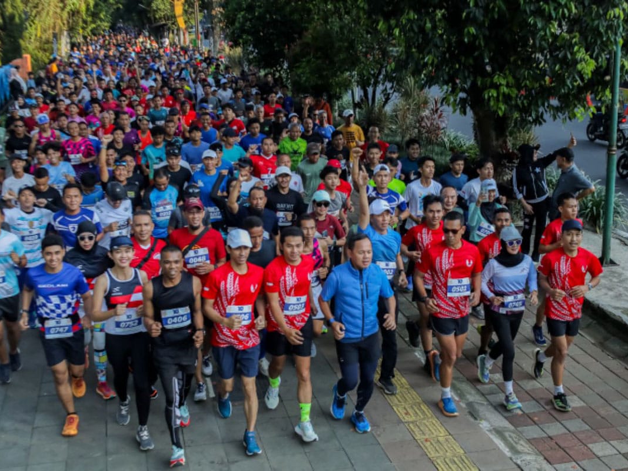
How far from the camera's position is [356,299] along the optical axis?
6068 millimetres

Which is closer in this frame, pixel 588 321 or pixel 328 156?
pixel 588 321

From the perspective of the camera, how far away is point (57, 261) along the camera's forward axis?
6084 mm

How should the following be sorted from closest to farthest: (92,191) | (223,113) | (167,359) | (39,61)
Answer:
(167,359) → (92,191) → (223,113) → (39,61)

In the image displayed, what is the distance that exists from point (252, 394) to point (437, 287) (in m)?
1.98

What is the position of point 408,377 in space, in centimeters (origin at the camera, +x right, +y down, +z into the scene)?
(98, 148, 740)

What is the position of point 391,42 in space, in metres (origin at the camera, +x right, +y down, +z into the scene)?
(1.67, -4.16, 15.35)

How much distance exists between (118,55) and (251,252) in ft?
136

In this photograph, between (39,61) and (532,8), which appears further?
(39,61)

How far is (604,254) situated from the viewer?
10.1 m

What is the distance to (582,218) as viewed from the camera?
1172cm

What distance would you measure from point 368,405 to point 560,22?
5.92 m

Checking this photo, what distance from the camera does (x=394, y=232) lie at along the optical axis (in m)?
7.13

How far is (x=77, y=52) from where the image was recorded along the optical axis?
41985 millimetres

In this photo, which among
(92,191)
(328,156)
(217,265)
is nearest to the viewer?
(217,265)

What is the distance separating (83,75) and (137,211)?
65.5 ft

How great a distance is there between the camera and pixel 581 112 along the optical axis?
10594mm

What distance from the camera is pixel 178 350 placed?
5.78m

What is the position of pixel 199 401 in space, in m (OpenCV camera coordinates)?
(-1.09, 1.58, 6.78)

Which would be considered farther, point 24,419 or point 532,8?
point 532,8

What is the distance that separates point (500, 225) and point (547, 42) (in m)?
3.27

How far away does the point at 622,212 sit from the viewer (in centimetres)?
1229

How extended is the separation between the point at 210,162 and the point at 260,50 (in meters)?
12.4
